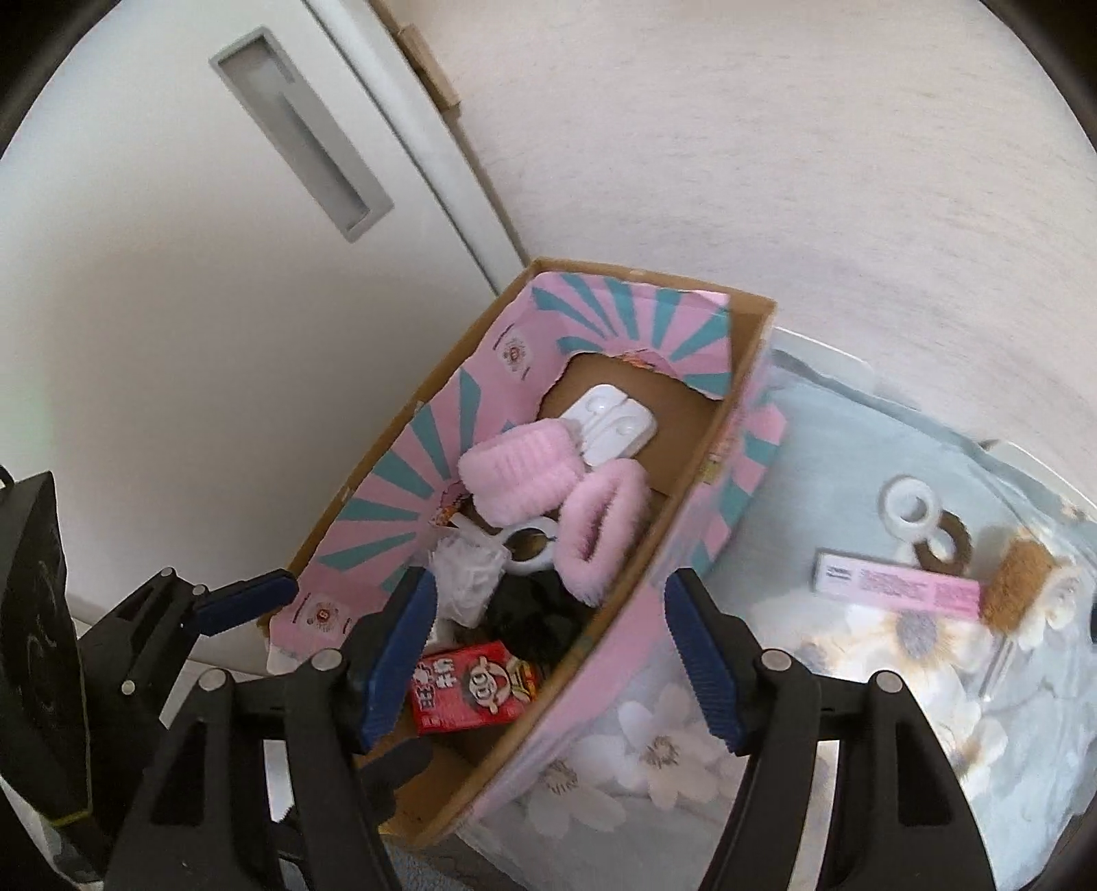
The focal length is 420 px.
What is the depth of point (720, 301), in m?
0.192
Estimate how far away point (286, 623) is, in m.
0.206
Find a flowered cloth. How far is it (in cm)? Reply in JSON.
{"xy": [671, 752], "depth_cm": 16.9}
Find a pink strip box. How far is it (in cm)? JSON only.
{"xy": [899, 585], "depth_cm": 15.7}
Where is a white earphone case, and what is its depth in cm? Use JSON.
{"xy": [609, 422], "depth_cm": 26.7}
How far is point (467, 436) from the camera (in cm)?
27.2
